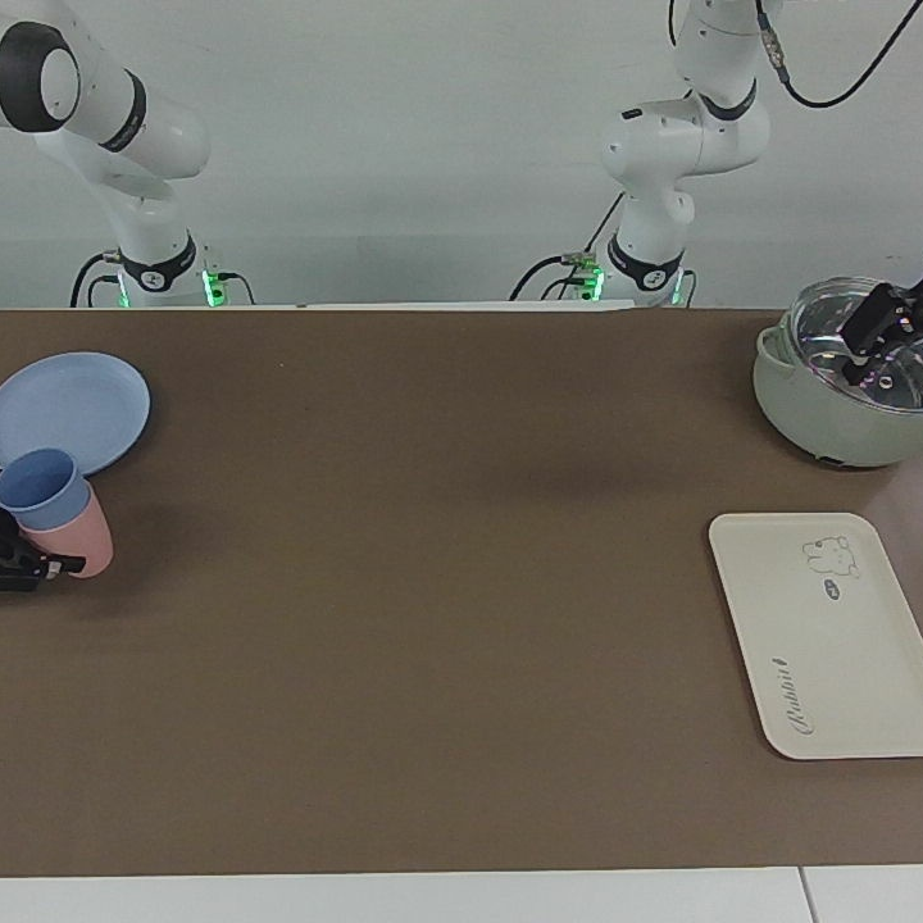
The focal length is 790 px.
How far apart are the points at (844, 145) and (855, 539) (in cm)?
115.6
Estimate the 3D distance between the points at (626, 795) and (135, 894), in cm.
50.7
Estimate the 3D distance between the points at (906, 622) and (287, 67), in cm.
141.9
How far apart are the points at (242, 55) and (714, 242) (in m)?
1.19
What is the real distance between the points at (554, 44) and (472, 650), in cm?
122.6
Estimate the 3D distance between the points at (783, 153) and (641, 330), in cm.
86.5
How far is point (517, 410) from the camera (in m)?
1.14
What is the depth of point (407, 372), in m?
1.17
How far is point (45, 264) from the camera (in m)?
1.92
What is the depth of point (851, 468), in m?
1.07
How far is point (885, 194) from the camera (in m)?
1.85
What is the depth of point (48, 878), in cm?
77.7
